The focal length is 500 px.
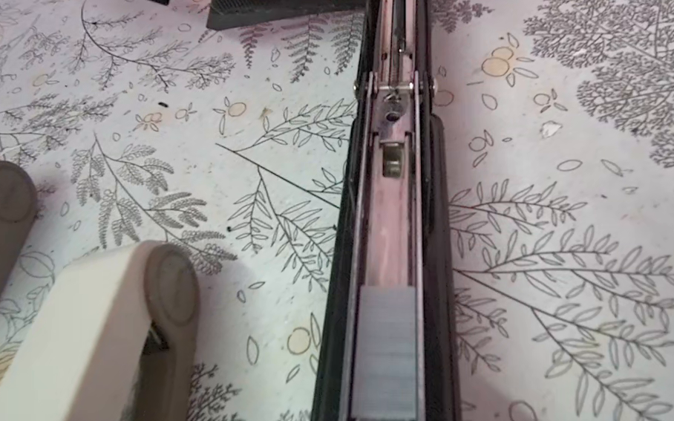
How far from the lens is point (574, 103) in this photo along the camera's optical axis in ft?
0.54

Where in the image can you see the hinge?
[393,95]

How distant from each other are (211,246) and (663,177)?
0.14m

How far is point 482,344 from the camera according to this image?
5.09 inches

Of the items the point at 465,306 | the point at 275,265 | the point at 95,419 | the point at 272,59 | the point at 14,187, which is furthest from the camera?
the point at 272,59

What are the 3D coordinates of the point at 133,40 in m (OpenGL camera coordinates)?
(-0.110, 0.088, -0.279)

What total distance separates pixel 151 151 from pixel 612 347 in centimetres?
18.3

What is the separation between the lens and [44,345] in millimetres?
124

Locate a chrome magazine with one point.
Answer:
(389, 210)

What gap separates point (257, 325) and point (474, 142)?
3.54 inches

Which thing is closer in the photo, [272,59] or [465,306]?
[465,306]

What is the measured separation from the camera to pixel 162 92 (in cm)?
24.1

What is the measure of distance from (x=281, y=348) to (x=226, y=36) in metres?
0.17

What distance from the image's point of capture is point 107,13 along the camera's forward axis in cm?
30.8

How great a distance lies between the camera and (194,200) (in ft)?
0.63

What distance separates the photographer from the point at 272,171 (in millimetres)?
189

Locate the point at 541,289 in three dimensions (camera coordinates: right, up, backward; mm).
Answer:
(56, -20, -132)

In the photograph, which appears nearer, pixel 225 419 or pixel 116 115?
pixel 225 419

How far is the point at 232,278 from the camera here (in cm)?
16.6
